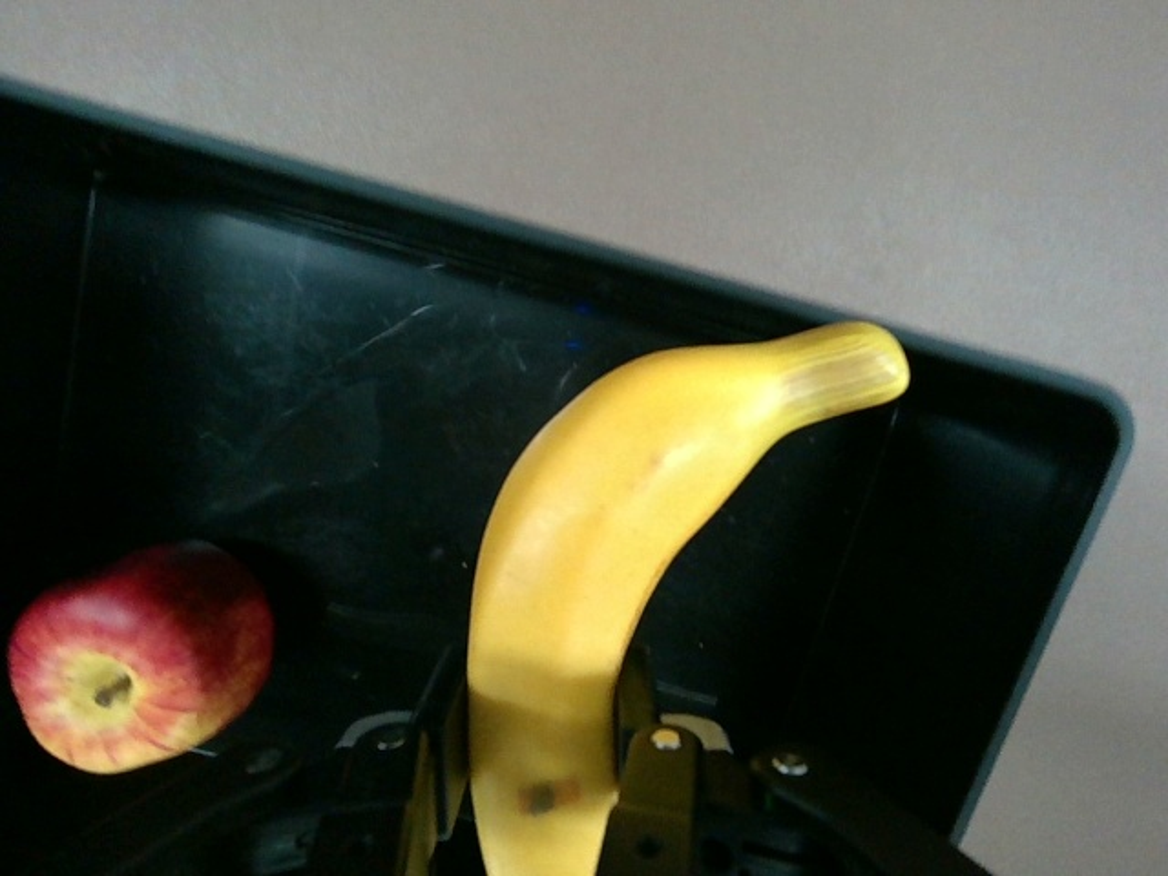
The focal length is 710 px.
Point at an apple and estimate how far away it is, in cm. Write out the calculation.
Location: (143, 654)
Endpoints: (105, 570), (186, 750)
Apparent span = √((186 - 105)² + (750 - 570)²) = 197 px
Real span ≈ 6.1 cm
Depth = focal length · real span / apparent span = 710 · 6.1 / 197 = 22.0 cm
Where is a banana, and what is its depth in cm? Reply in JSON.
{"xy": [584, 566], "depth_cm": 12.8}
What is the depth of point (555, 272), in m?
0.225
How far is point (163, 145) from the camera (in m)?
0.170
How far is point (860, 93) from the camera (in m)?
0.238
